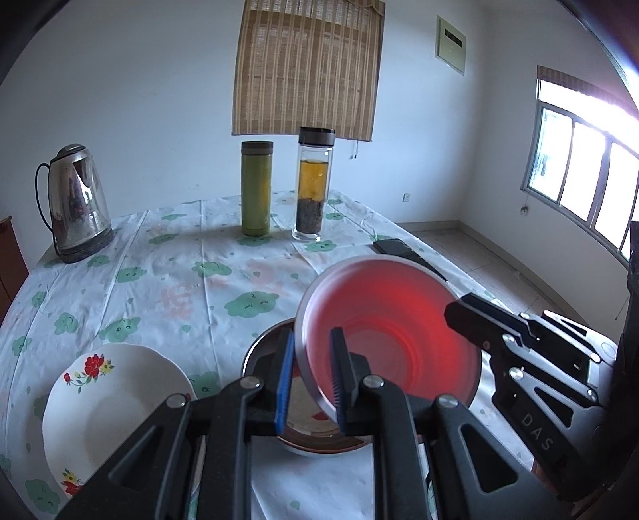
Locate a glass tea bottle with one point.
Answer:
(314, 184)

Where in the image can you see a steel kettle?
(76,204)

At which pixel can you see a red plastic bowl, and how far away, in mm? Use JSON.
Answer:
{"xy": [393, 320], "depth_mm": 167}

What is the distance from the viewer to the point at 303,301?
12.9cm

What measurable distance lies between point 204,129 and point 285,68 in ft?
2.411

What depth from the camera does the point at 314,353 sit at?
0.443 ft

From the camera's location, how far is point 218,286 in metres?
0.333

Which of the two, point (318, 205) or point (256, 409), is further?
point (318, 205)

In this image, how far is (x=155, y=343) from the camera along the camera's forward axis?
0.235 meters

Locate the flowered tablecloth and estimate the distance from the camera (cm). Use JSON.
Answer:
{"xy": [180, 280], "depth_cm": 33.4}

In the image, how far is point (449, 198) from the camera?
8.626ft

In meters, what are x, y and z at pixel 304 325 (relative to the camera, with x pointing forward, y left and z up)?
(0.120, 0.004, -0.026)

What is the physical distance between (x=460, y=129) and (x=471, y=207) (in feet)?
3.552

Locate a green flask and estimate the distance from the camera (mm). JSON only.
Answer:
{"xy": [256, 188], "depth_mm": 428}

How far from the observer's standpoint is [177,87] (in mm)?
1057

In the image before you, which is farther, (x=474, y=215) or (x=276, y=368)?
(x=474, y=215)

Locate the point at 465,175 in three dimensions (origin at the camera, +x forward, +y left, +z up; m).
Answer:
(2.519, -1.964, 1.261)

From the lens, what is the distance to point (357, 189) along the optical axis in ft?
6.826

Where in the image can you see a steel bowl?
[264,348]

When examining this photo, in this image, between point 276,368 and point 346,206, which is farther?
point 346,206

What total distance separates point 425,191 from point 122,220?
2.723 m

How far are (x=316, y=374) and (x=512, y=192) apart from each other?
3.325 meters

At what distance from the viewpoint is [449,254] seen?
7.479 ft
